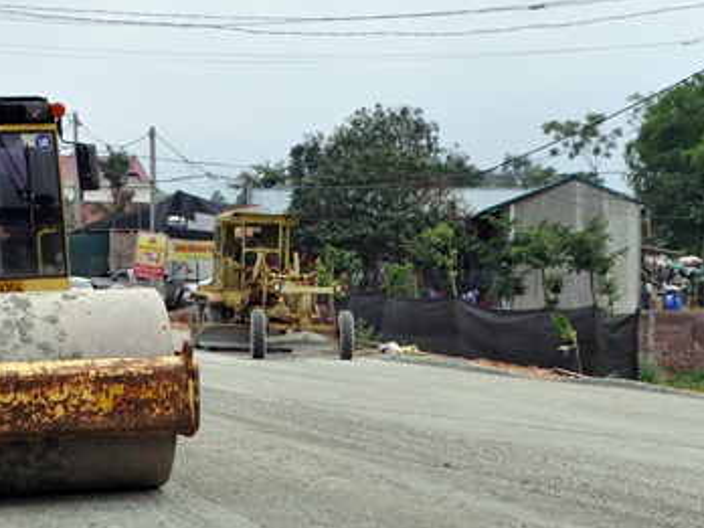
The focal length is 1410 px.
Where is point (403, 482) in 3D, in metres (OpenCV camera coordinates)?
(0.38, 1.62, 10.47)

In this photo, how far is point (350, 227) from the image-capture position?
1928 inches

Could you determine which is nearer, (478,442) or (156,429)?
(156,429)

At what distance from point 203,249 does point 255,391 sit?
34.7m

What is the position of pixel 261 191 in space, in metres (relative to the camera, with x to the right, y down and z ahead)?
(-3.89, -3.14, 60.94)

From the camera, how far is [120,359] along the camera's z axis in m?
9.24

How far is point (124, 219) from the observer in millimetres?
67850

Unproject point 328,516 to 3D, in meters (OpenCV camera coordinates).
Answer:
(-0.15, 1.61, 8.96)

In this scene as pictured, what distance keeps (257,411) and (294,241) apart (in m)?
34.4

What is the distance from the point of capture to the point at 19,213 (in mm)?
12011

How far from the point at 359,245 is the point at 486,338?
19.8 m

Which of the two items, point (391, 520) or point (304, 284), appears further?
point (304, 284)

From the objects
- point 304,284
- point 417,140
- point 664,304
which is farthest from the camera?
point 417,140

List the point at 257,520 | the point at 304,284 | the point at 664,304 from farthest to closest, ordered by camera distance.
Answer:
the point at 664,304, the point at 304,284, the point at 257,520

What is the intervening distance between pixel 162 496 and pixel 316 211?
40.0m

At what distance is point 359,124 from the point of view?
5601cm

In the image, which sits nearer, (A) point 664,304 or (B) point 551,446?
(B) point 551,446

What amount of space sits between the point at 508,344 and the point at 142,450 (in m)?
20.1

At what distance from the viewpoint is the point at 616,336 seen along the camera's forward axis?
26.2m

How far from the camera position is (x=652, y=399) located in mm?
19364

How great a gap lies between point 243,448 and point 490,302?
34.7 metres

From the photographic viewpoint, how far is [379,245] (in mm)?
49301

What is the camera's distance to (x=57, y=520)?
8741 mm
